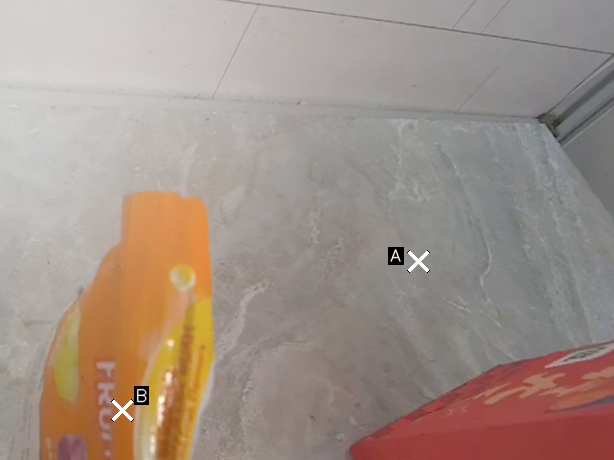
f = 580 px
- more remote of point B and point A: point A
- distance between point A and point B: 46.3 cm
